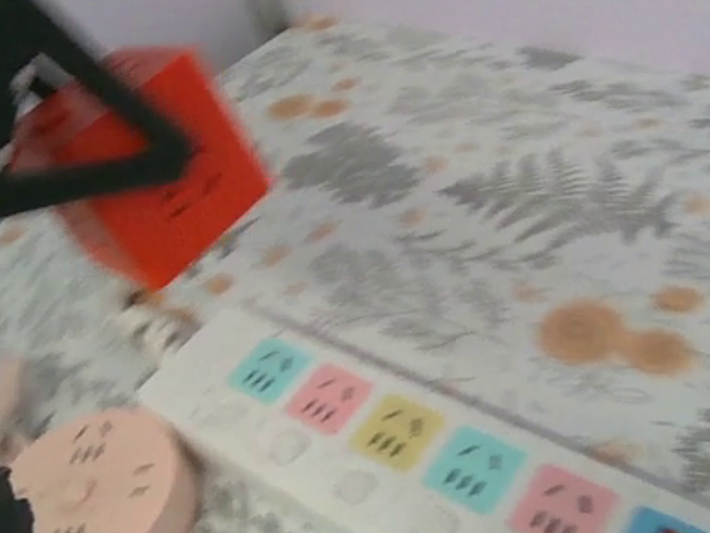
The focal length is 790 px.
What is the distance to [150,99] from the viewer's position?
0.802ft

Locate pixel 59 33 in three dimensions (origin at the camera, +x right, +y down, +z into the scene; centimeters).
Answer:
(-8.0, -6.3, 21.3)

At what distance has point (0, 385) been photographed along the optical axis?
0.458 m

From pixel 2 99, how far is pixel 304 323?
0.957ft

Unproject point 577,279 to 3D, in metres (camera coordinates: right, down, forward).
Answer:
(0.128, 0.007, 0.447)

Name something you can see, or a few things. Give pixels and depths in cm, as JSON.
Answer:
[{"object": "strip", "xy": [449, 469], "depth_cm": 34.3}, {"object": "cube", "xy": [193, 207], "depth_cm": 26.7}]

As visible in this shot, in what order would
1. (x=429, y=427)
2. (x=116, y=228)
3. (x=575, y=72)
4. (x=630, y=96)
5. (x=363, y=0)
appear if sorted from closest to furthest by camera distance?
(x=116, y=228) → (x=429, y=427) → (x=630, y=96) → (x=575, y=72) → (x=363, y=0)

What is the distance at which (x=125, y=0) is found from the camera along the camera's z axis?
2.412 ft

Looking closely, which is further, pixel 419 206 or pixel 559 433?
pixel 419 206

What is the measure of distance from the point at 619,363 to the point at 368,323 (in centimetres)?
14.4

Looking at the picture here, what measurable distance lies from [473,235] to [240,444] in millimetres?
203

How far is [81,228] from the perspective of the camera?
0.263 metres

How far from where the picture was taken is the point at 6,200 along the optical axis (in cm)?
21.1

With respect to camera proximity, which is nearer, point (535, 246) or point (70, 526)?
point (70, 526)

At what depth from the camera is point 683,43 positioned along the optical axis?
560mm

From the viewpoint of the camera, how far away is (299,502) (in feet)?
1.162

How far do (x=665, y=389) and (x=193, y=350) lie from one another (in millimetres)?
248

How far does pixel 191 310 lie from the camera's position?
51.4 centimetres
